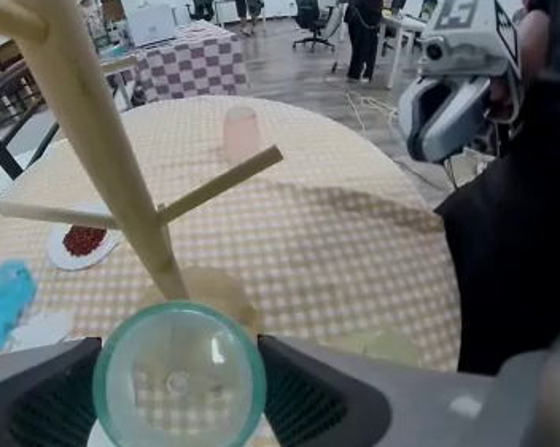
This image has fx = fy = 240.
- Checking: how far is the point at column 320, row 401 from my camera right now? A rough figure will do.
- It's about 64 mm away.
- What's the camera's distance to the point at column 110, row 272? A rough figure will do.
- Close to 297 mm.
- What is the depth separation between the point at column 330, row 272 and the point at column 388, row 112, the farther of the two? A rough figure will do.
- Close to 2110 mm.
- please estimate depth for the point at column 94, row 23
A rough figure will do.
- Close to 914 mm.
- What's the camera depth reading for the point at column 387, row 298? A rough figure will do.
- Around 345 mm.
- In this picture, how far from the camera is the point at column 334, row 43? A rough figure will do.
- 3731 mm from the camera.
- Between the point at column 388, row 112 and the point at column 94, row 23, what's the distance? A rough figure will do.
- About 2682 mm apart.
